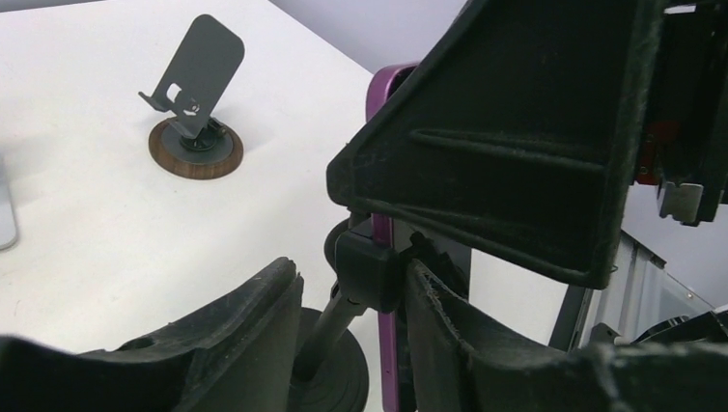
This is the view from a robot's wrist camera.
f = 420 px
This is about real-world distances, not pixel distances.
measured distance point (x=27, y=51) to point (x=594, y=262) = 58.1 centimetres
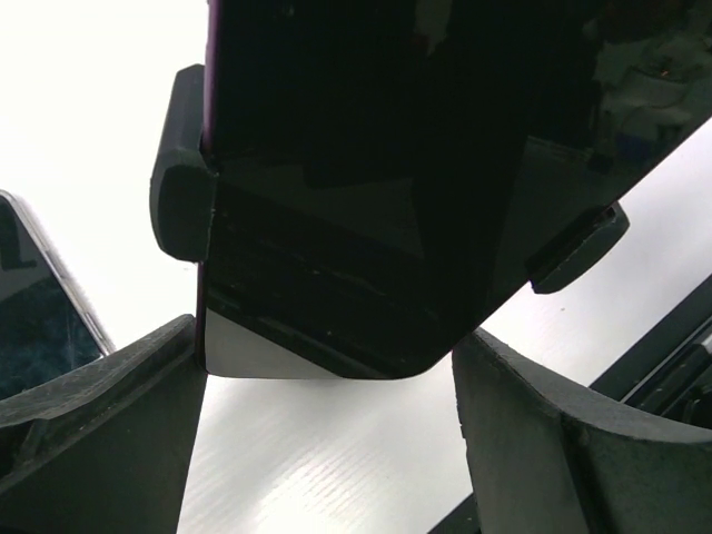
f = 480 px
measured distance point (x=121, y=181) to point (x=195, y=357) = 20.2 centimetres
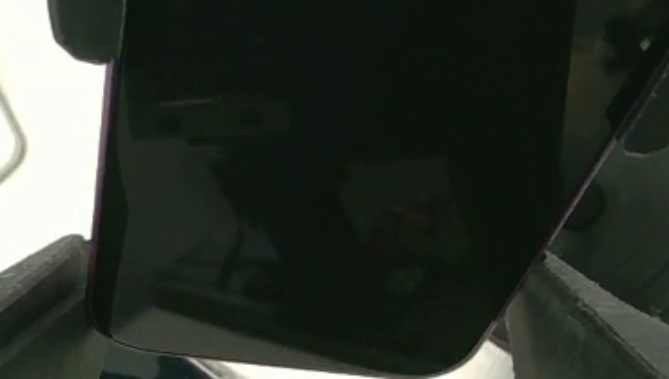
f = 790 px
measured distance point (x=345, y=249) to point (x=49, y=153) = 32.0 centimetres
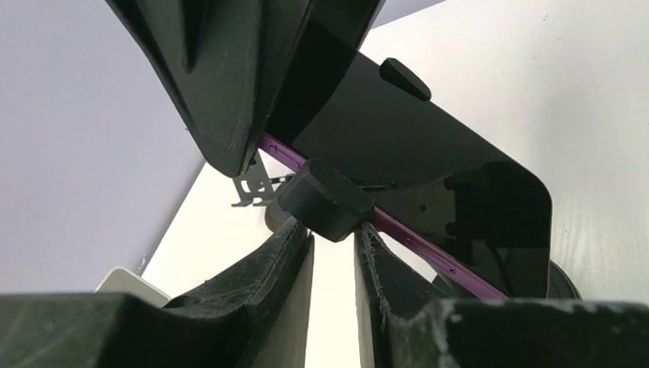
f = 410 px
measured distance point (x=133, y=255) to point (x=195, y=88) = 62.2 centimetres
